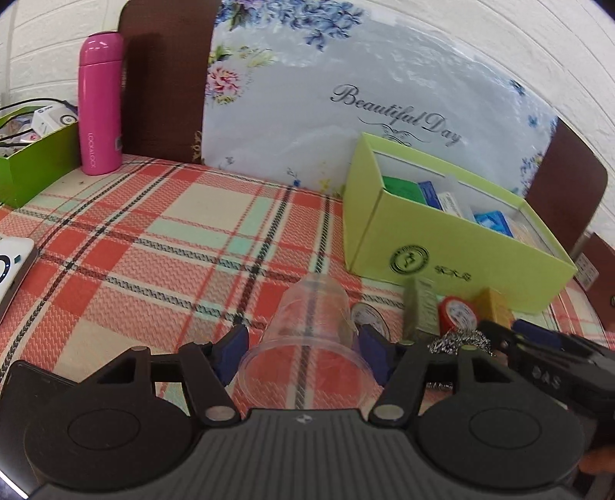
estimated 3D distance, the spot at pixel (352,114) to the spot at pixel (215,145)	18.4 cm
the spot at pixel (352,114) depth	31.0 cm
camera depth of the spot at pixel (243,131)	33.4 cm
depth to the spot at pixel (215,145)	34.9 cm
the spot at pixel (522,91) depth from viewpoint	24.7 cm
